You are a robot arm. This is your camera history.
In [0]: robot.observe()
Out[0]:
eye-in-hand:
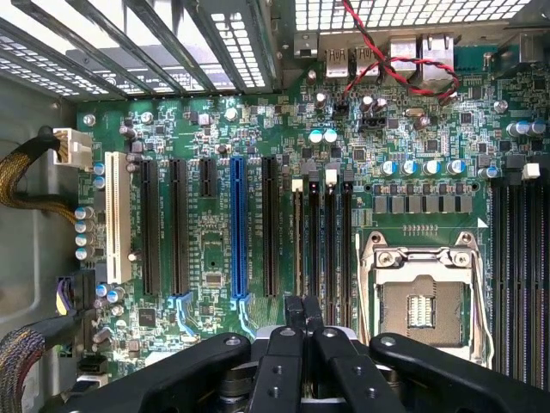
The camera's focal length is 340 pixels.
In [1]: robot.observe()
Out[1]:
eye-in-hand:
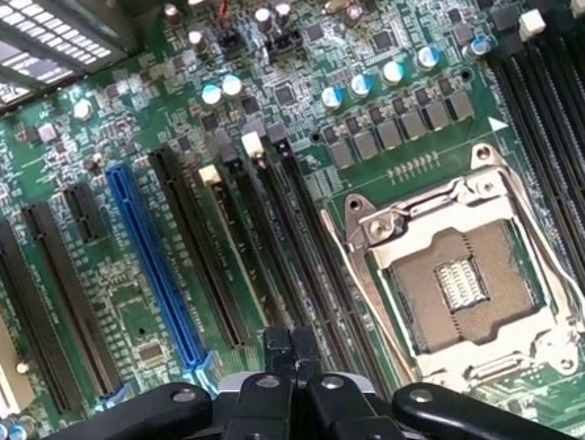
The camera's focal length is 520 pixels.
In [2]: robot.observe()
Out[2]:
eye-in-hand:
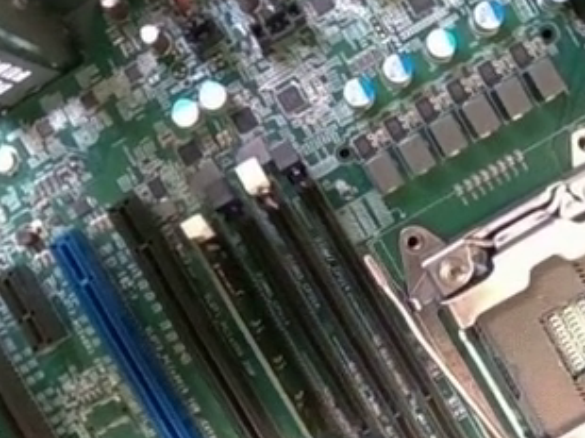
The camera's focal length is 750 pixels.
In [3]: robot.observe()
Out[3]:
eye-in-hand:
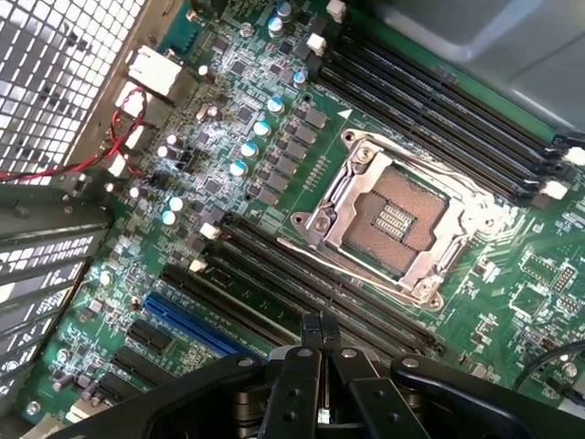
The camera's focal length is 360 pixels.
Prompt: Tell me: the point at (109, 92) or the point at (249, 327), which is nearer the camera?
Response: point at (109, 92)

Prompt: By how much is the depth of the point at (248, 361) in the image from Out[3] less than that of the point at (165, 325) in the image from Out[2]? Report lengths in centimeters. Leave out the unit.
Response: 11.6

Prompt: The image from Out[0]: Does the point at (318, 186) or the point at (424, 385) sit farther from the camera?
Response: point at (318, 186)

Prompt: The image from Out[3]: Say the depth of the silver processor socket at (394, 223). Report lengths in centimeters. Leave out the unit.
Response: 20.6

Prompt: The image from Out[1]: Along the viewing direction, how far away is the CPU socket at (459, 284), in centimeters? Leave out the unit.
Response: 22.2

